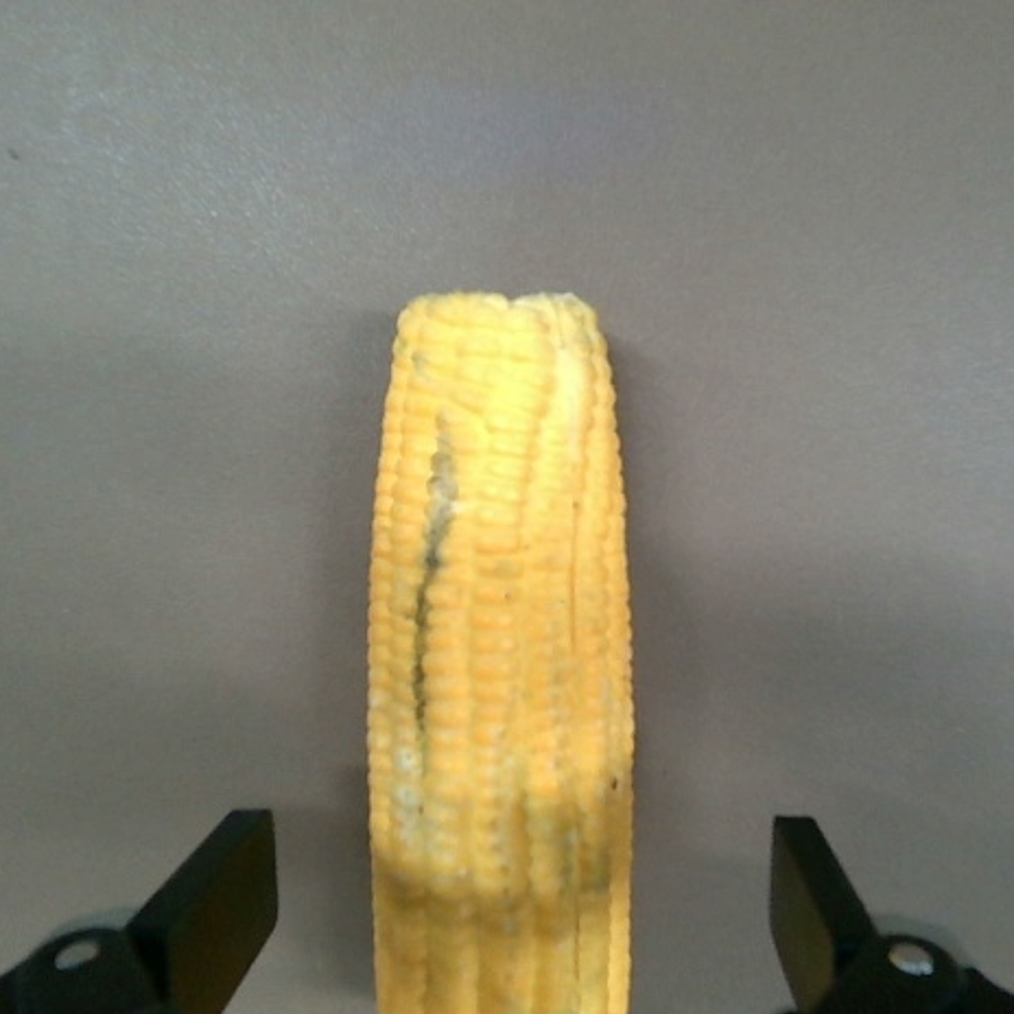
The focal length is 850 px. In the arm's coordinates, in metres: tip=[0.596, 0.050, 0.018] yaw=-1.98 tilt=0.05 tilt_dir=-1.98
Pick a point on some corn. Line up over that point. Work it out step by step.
Corn: pixel (501, 715)
Going straight down, the gripper lands at: (531, 835)
Offset right in the picture: about -0.004 m
Offset up in the picture: about 0.032 m
Picture right, in the arm's axes = (cos(yaw), sin(yaw)) = (cos(-1.98), sin(-1.98)) = (-0.398, -0.917)
Picture up, in the arm's axes = (-sin(yaw), cos(yaw)) = (0.917, -0.398)
Move = offset right * picture right + offset up * picture up = -0.004 * (-0.398, -0.917) + 0.032 * (0.917, -0.398) = (0.031, -0.009) m
New position = tip + move = (0.596, 0.050) + (0.031, -0.009) = (0.627, 0.041) m
Length of the move = sqrt(0.031^2 + (-0.009)^2) = 0.032 m
Lined up to begin with (within 0.02 m)? 0.032 >= 0.02, so no
